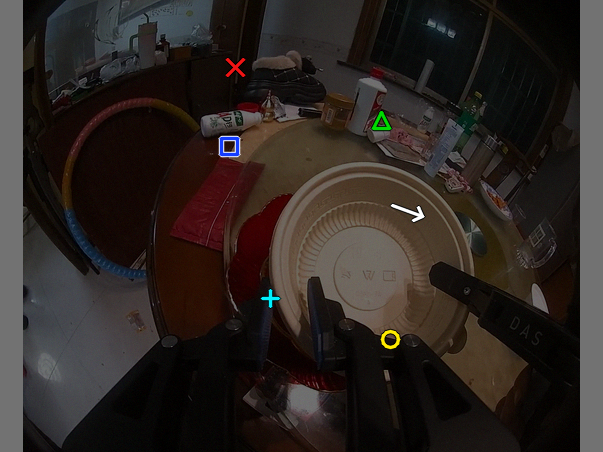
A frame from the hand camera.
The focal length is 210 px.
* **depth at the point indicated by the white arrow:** 15.1cm
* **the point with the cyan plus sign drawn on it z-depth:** 10.1cm
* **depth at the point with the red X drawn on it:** 118.5cm
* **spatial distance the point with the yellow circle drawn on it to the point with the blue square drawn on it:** 43.4cm
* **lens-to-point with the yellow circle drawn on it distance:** 7.2cm
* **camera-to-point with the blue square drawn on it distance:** 41.0cm
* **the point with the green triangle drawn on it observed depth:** 70.7cm
